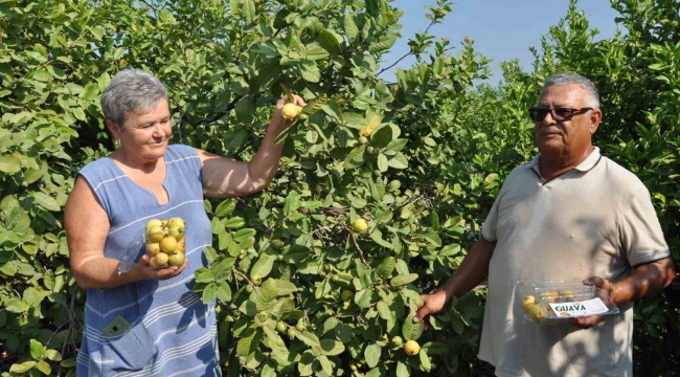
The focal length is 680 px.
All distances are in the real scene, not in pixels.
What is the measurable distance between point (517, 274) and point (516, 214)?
20 centimetres

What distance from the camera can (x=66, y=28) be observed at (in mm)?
3395

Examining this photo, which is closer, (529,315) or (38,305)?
(529,315)

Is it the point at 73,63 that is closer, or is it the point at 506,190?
the point at 506,190

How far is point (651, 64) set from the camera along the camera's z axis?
10.7 ft

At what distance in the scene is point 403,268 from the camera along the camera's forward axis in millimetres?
2529

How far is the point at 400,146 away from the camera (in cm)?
241

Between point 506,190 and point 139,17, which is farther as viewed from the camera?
point 139,17

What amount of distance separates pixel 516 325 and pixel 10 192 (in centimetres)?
198

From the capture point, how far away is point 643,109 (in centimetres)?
341

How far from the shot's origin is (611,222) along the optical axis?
82.1 inches

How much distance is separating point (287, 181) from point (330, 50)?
79cm

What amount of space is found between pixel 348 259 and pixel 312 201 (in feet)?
0.88

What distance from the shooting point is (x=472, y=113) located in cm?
487

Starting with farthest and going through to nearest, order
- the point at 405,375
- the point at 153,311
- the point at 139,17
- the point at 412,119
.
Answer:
the point at 139,17 → the point at 412,119 → the point at 405,375 → the point at 153,311

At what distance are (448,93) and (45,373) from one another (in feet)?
7.04

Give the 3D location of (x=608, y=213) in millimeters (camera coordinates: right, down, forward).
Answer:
(825, 76, 2092)

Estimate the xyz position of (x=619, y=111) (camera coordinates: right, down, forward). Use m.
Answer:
(1.45, -0.40, 3.52)

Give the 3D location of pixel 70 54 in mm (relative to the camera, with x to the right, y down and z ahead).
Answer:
(-1344, -665, 3393)

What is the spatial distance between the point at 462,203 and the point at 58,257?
6.04ft

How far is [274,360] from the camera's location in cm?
248

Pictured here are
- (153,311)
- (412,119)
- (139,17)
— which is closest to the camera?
(153,311)

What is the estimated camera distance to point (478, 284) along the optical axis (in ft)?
9.15
